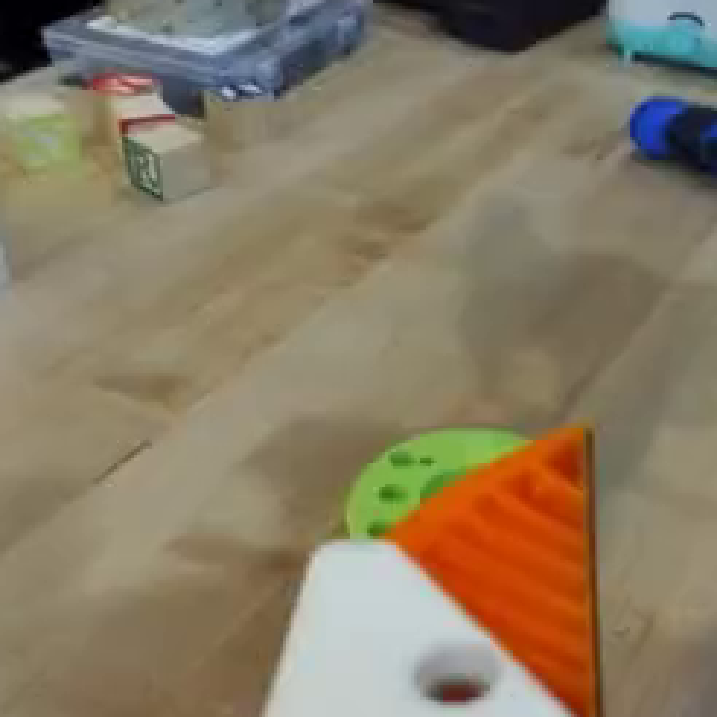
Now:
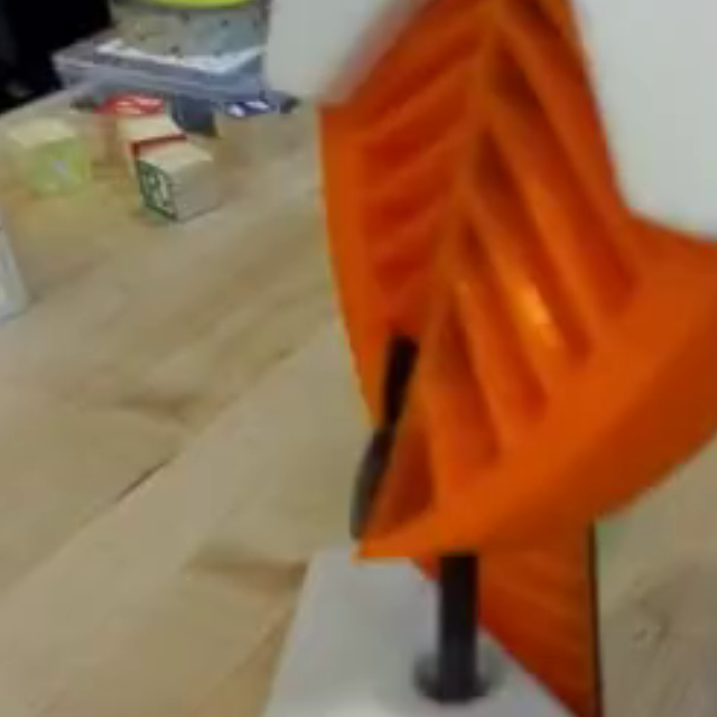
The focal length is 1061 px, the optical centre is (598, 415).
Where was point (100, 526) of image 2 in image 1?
[79, 506]
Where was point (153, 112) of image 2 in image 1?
[142, 91]
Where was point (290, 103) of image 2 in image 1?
[283, 87]
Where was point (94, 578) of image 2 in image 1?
[72, 559]
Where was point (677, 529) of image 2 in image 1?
[662, 527]
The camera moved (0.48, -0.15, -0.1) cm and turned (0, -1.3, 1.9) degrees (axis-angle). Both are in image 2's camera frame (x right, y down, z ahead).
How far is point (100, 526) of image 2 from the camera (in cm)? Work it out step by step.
In image 1: (79, 506)
Lens distortion: small
Corrected for the turn = (79, 506) rotated by (0, 1.3, -1.9) degrees = (112, 522)
Disparity in x = 112 - 100 = 12 px
Pixels from centre = 112 - 598 = -486 px
Depth = (focal length · move right - pixels from centre · move ahead) / disparity = (1061 · 0.48 - (-486) · (-0.1)) / 12 = (509.28 - 48.6) / 12 = 460.68 / 12 = 38.4 cm
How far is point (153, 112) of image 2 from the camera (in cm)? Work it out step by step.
In image 1: (142, 91)
Lens distortion: small
Corrected for the turn = (142, 91) rotated by (0, 1.3, -1.9) degrees = (160, 109)
Disparity in x = 160 - 153 = 7 px, too small to triangulate
Depth ≈ 61.2 cm
